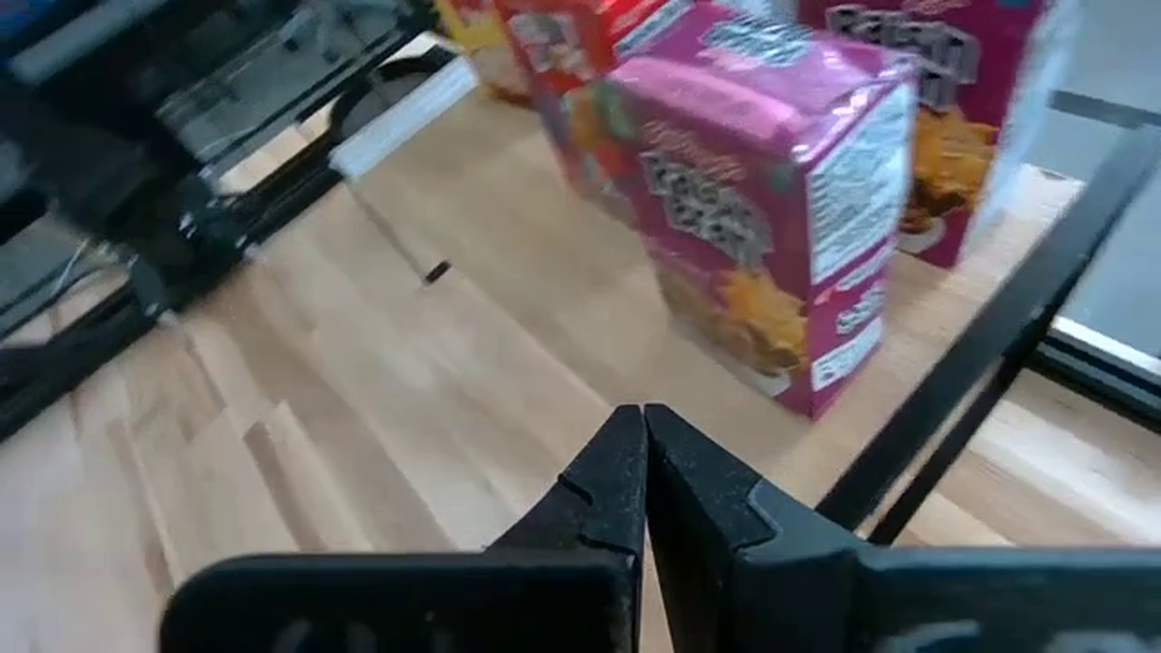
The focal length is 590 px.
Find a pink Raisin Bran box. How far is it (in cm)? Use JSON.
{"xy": [755, 109], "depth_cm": 13.3}
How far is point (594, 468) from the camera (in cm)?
7.7
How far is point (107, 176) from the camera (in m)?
0.518
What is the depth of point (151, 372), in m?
0.576
